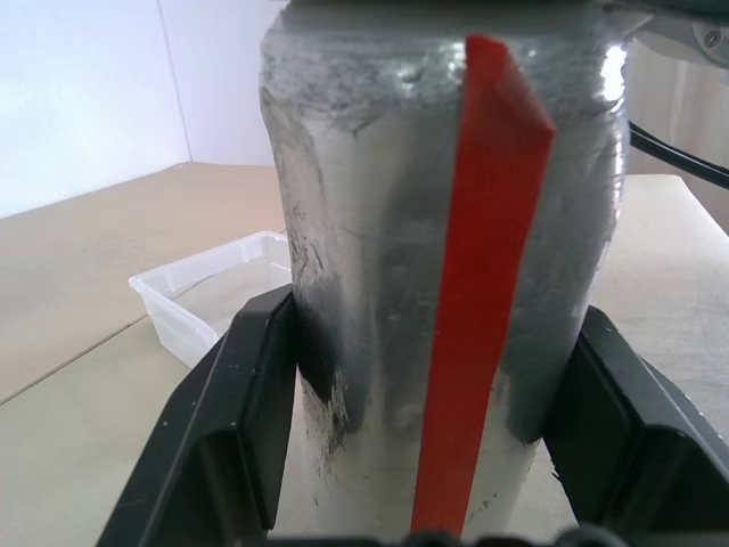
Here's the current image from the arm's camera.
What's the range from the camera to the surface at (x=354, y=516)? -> about 8.5 cm
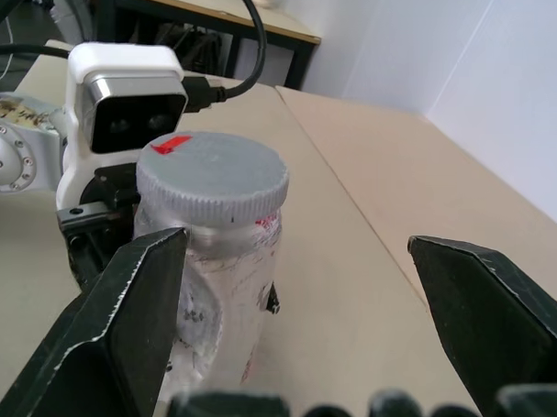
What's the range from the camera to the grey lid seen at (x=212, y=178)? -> about 12.3 cm
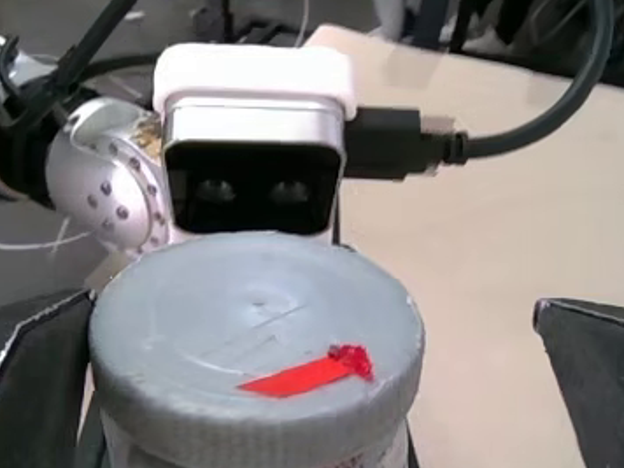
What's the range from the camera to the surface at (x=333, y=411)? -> about 7.7 cm
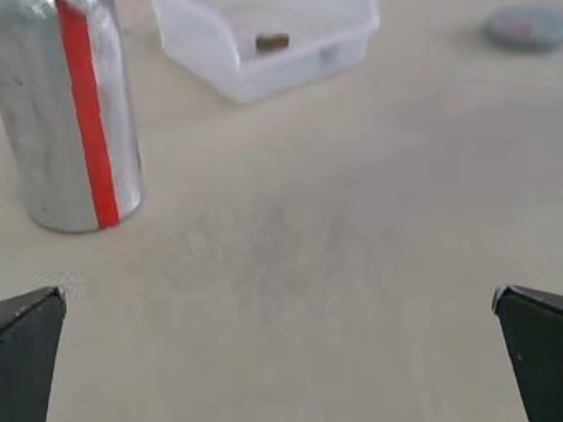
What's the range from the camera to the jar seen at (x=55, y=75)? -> about 25.1 cm
